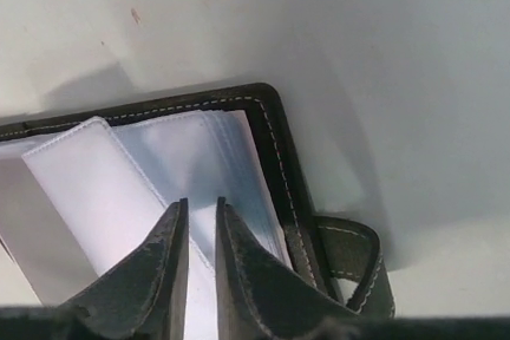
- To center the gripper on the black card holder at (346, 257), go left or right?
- Confirmed: right.
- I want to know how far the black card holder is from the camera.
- The camera is 5.6 inches from the black card holder.
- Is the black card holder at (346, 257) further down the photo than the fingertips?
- Yes.
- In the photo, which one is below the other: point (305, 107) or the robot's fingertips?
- The robot's fingertips appear below point (305, 107) in the photo.
